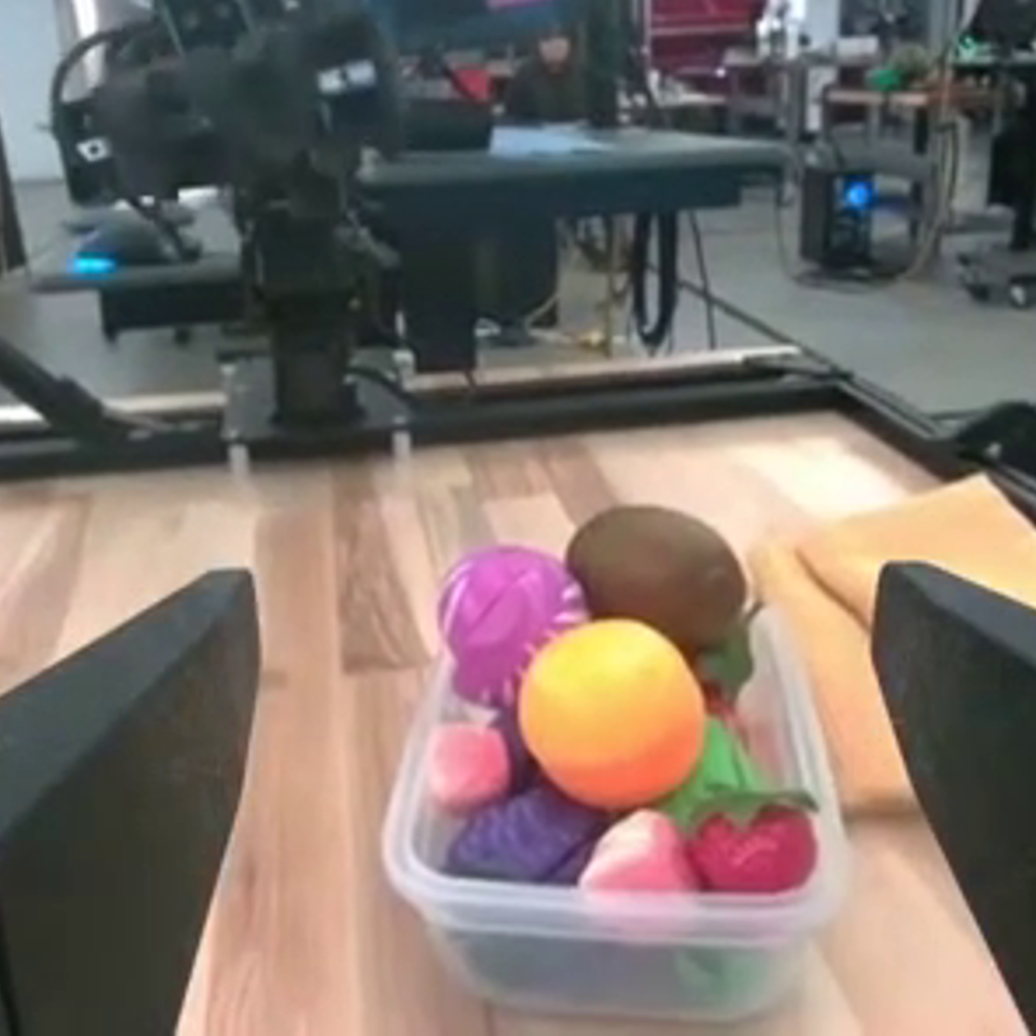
**Once the picture is rotated 180 degrees, which would have the smaller top-origin y pixel value, the strawberry at [750, 848] or the produce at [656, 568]? Format: JSON**
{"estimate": "the strawberry"}

**Using screen coordinates where y increases downward, is the dy needed to move a cursor from the produce to the strawberry at [750, 848] negative or positive? Format: JSON**
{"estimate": "positive"}

